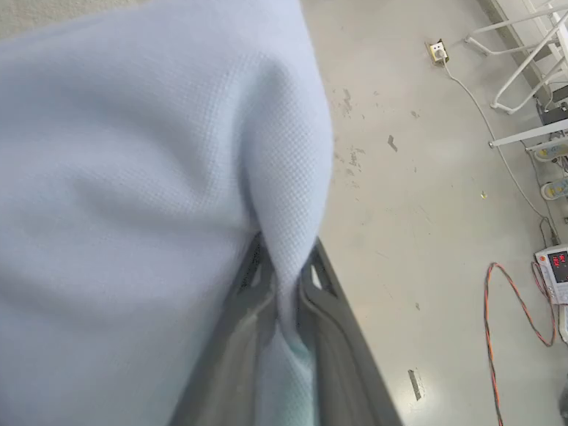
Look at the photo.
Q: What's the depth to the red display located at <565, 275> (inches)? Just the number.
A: 70.9
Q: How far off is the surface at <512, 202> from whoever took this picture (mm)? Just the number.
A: 1770
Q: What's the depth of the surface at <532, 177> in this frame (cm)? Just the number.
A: 207.8
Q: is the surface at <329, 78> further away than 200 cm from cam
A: no
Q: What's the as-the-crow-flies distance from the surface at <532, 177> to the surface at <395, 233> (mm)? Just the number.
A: 1482
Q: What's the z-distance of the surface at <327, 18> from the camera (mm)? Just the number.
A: 1174
